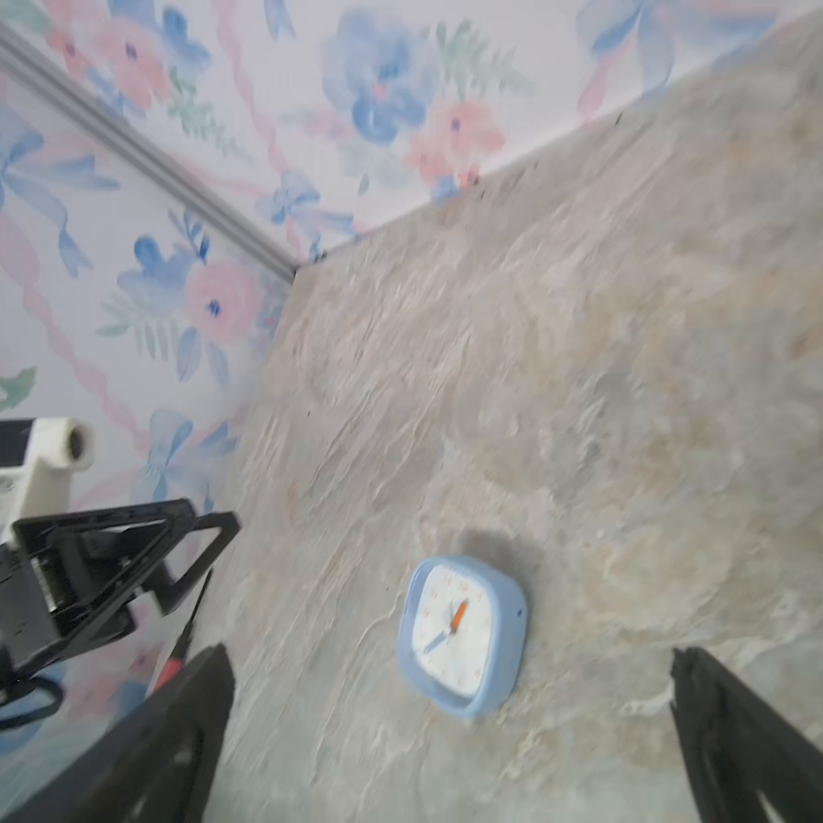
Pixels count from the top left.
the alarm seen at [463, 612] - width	96 mm.
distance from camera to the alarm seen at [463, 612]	335 mm.
